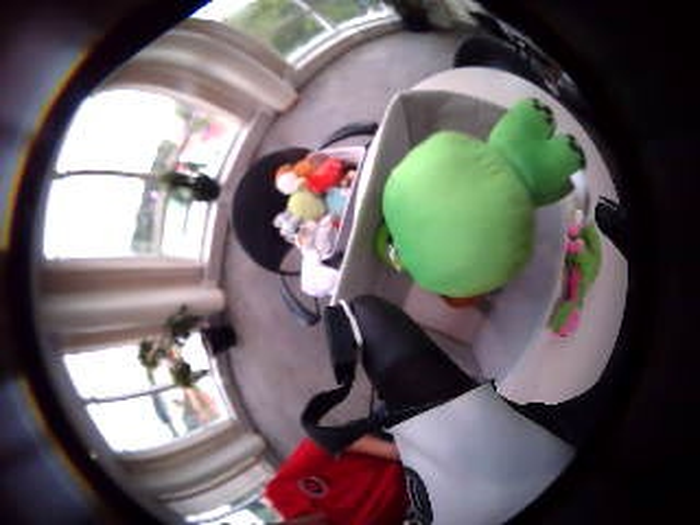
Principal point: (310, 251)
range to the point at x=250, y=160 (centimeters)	57.9
